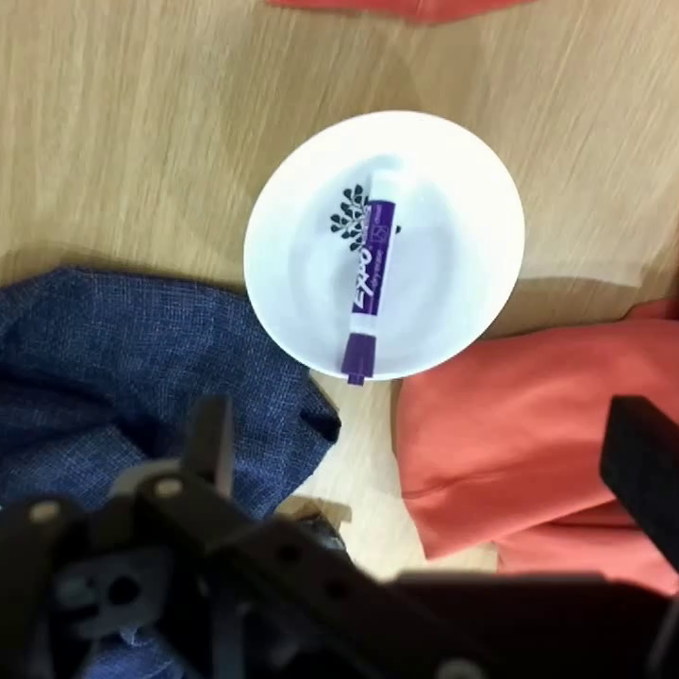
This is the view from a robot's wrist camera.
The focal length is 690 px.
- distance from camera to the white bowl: 39.3 centimetres
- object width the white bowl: 14.5 centimetres
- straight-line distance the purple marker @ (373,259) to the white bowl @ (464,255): 6.1 centimetres
